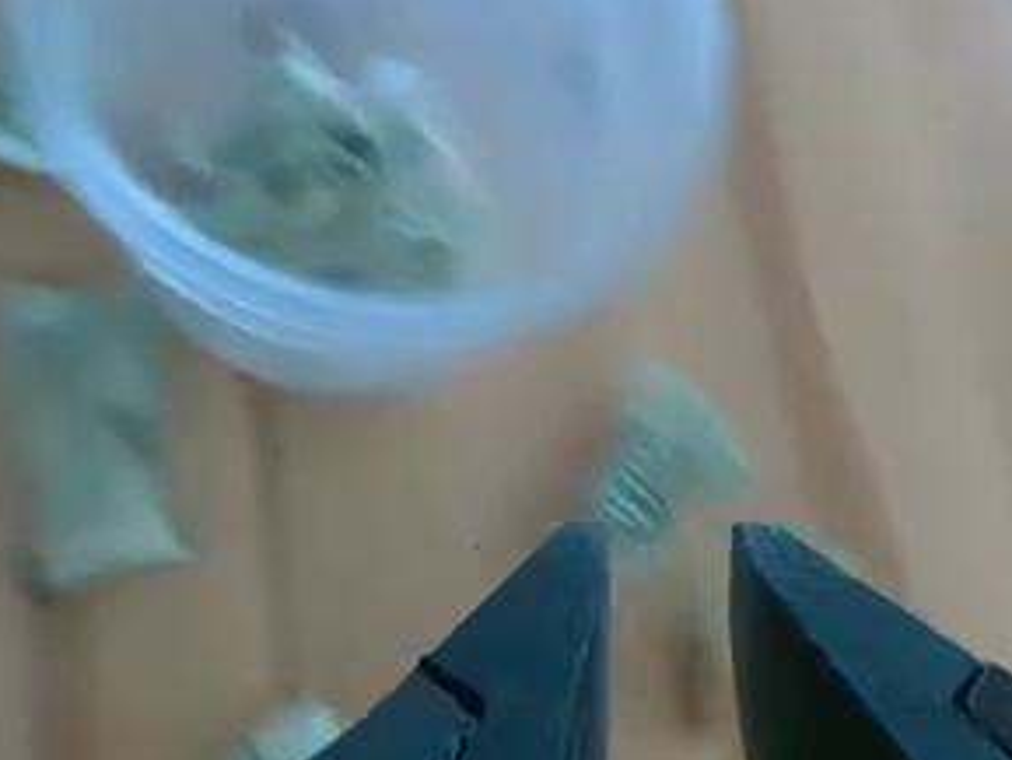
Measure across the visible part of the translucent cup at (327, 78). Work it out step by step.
Actual size: about 10.4 cm
Endpoints: (1, 78), (730, 78)
Size in pixels = 730 - 1 = 729 px
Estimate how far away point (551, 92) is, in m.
0.22
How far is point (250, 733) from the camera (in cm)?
21.0
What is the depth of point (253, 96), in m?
0.23
